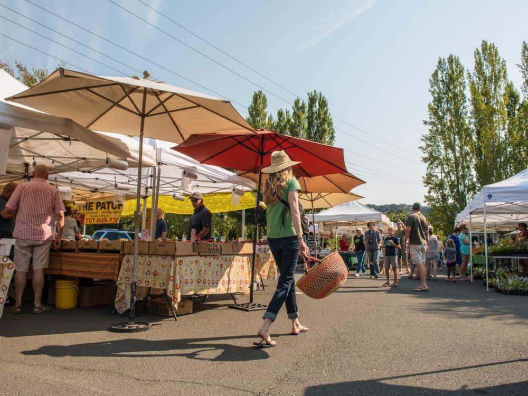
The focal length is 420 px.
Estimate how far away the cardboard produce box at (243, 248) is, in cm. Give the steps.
Edge pixels: (233, 249), (252, 248)
Physical size ≈ 32.2 cm
Size in pixels = √((252 - 233)² + (249 - 248)²) = 19 px
Depth = focal length × physical size / size in pixels = 420 × 32.2 / 19 = 711.8 cm
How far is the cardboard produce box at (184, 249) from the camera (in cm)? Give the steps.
Edge pixels: (175, 252), (197, 252)
Physical size ≈ 30.0 cm
Size in pixels = 197 - 175 = 22 px
Depth = focal length × physical size / size in pixels = 420 × 30.0 / 22 = 572.7 cm
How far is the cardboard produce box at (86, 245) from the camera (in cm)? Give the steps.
Edge pixels: (77, 245), (98, 245)
Physical size ≈ 32.1 cm
Size in pixels = 98 - 77 = 21 px
Depth = focal length × physical size / size in pixels = 420 × 32.1 / 21 = 642.0 cm
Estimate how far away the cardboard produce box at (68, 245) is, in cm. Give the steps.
Edge pixels: (60, 245), (77, 245)
Physical size ≈ 26.4 cm
Size in pixels = 77 - 60 = 17 px
Depth = focal length × physical size / size in pixels = 420 × 26.4 / 17 = 652.2 cm
